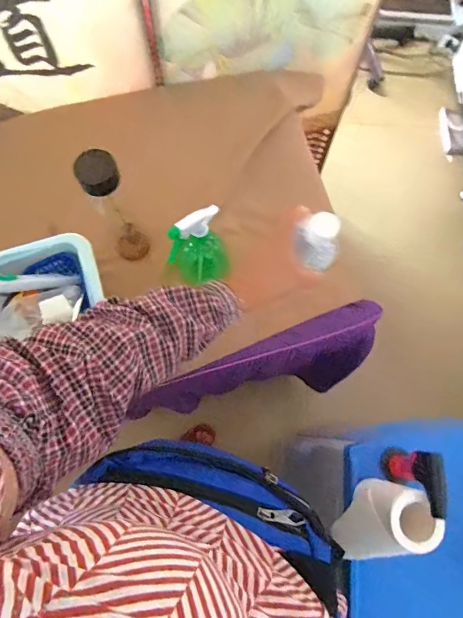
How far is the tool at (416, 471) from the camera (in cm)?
49.0
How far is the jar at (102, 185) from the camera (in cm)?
61.3
